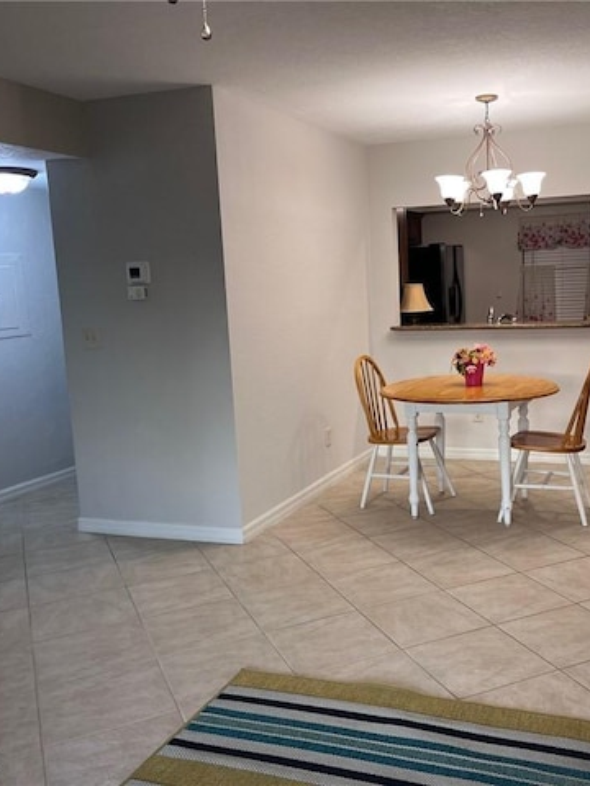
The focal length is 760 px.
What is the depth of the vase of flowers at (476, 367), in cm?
428.9
